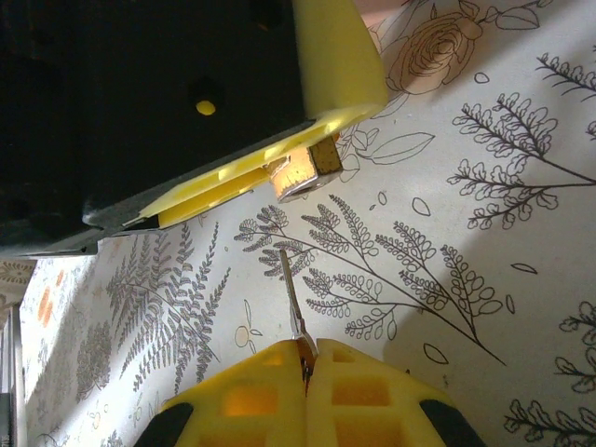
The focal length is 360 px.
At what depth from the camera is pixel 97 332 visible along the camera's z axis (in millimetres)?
254

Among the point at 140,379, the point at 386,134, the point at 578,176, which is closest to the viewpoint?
the point at 578,176

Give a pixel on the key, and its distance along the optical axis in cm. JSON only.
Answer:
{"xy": [291, 293], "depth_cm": 12.0}

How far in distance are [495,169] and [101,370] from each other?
0.809 feet

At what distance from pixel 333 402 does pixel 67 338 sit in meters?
0.318

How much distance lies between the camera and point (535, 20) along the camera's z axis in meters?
0.088

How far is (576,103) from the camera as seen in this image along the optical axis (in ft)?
0.251

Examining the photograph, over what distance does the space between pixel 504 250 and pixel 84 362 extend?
11.09 inches

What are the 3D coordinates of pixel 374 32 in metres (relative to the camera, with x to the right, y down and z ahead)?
(0.027, -0.069, 0.130)

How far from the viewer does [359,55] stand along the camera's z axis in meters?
0.071

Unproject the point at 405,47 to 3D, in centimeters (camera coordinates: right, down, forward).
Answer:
(3.4, -5.7, 11.7)

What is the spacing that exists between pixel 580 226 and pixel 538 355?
1.04 inches

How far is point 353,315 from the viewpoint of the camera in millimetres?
103

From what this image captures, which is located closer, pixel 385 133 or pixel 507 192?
pixel 507 192

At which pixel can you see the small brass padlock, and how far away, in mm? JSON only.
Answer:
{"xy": [305, 169], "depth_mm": 83}

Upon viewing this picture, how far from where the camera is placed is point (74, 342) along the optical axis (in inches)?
11.32

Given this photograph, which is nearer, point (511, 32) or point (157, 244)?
point (511, 32)

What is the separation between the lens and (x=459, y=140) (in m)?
0.094

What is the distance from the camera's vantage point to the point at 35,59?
0.052 meters
